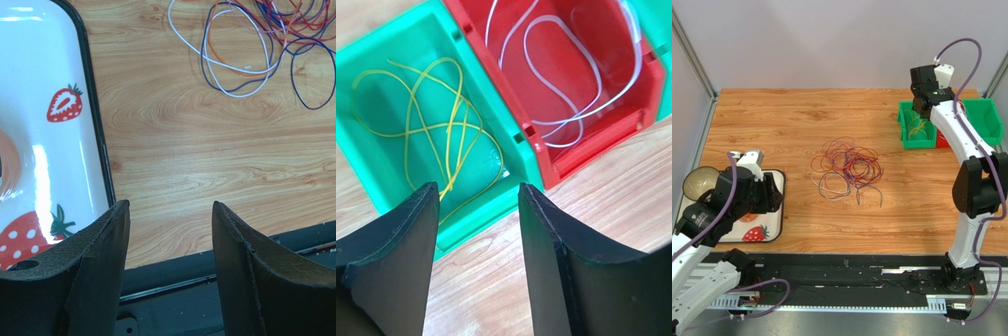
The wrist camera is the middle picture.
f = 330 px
Must the jaws be moved left so they line up with the green bin @ (x=373, y=38)?
A: Yes
B: No
Answer:
A
Relative to my fingertips, how far to the side is the red bin @ (x=604, y=132)?
A: right: 10.9cm
B: left: 10.9cm
Answer:
A
From the fingertips, how far forward (along the gripper axis) is the green bin @ (x=373, y=38)?
A: 13.5cm
B: 28.5cm
Answer:
A
Along the gripper's pointing direction, would the red bin @ (x=604, y=132) lie beyond a 26cm advance?
A: No
B: Yes
Answer:
A
